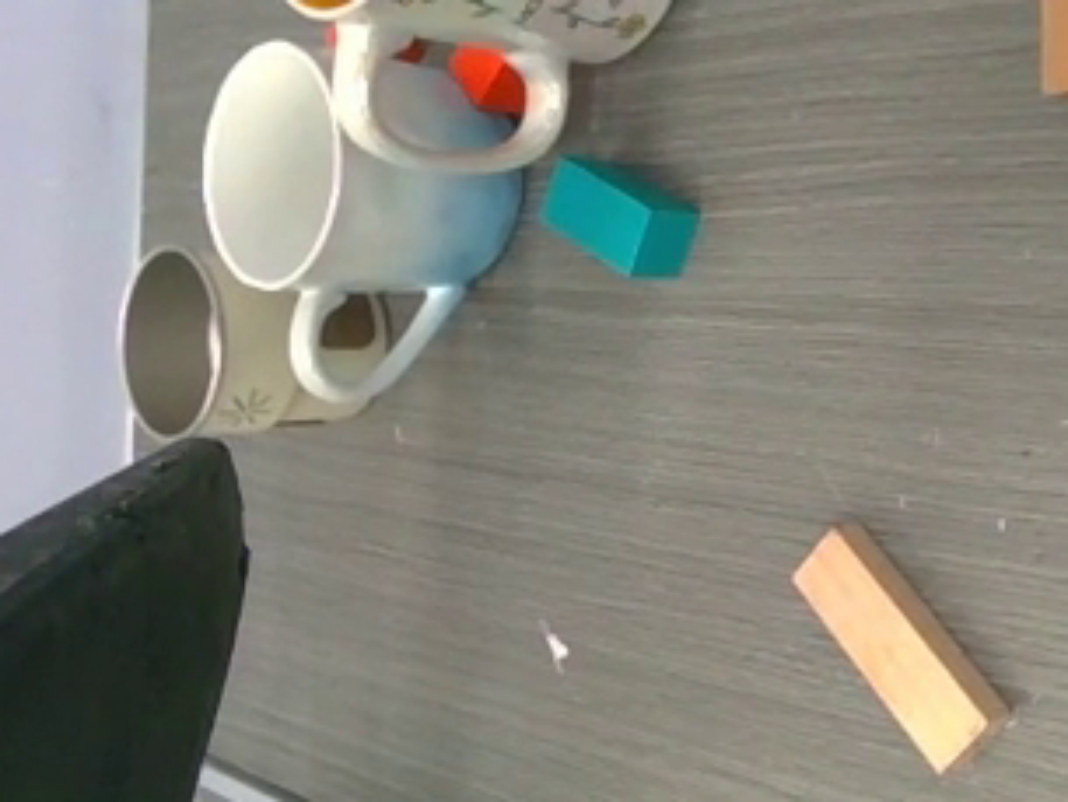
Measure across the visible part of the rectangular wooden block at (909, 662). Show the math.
Actual span: about 7.4 cm
Opposite edges: (819, 548), (976, 745)
Span in the image = sqrt((976 - 819)^2 + (745 - 548)^2) = 252 px
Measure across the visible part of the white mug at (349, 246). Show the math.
Actual span: about 10.5 cm
Opposite edges: (205, 161), (453, 307)
Span in the image = sqrt((453 - 205)^2 + (307 - 161)^2) = 288 px
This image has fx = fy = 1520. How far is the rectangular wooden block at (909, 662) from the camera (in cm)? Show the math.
Depth = focal length * actual span / span in the image = 1520 * 7.4 / 252 = 44.6 cm
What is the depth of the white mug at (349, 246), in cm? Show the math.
Depth = focal length * actual span / span in the image = 1520 * 10.5 / 288 = 55.4 cm
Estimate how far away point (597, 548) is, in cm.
54.6
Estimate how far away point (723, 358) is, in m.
0.51
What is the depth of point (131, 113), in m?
0.81
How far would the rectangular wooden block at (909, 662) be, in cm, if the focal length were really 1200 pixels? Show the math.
Depth = focal length * actual span / span in the image = 1200 * 7.4 / 252 = 35.2 cm
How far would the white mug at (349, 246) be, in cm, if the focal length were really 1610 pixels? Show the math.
Depth = focal length * actual span / span in the image = 1610 * 10.5 / 288 = 58.7 cm
